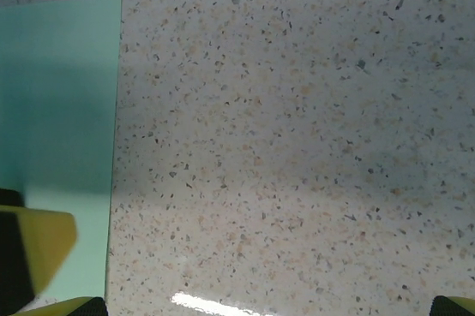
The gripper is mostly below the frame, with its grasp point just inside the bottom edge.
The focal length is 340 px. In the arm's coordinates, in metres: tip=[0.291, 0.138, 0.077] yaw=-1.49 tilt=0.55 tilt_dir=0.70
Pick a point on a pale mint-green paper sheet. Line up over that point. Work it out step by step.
Pale mint-green paper sheet: pixel (53, 50)
Spot straight below the gripper: (317, 259)
Error right in the picture ≈ -0.167 m
Error up in the picture ≈ 0.122 m
Picture right, in the arm's axes = (cos(yaw), sin(yaw)) = (cos(-1.49), sin(-1.49)) = (0.081, -0.997)
Picture up, in the arm's axes = (-sin(yaw), cos(yaw)) = (0.997, 0.081)
Move = error right × picture right + error up × picture up = -0.167 × (0.081, -0.997) + 0.122 × (0.997, 0.081) = (0.108, 0.176) m
Goal = tip + move = (0.291, 0.138) + (0.108, 0.176) = (0.399, 0.314) m
Distance to move = √(0.108² + 0.176²) = 0.206 m
Lined up before the move (within 0.02 m)? 0.206 ≥ 0.02, so no
